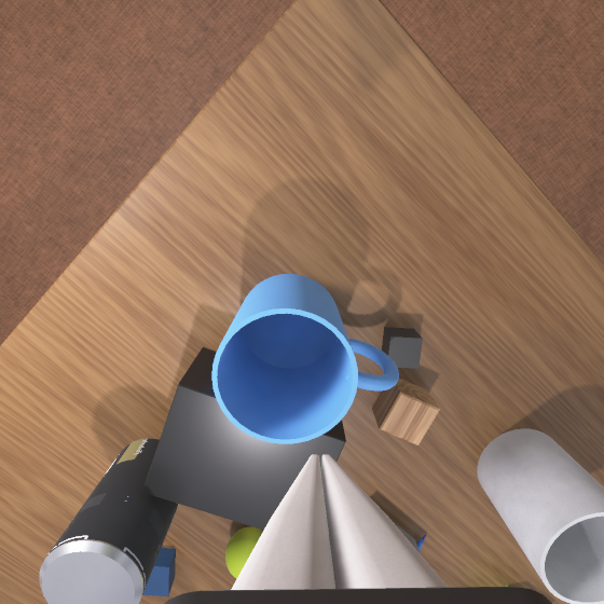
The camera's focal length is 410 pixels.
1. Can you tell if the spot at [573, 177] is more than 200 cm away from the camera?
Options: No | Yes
No
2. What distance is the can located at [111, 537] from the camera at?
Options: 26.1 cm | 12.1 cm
26.1 cm
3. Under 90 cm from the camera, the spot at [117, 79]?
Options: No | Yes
No
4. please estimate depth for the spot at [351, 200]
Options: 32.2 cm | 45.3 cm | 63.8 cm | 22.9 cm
32.2 cm
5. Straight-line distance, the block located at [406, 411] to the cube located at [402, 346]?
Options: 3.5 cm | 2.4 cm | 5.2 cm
5.2 cm
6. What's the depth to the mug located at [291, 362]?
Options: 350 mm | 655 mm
350 mm
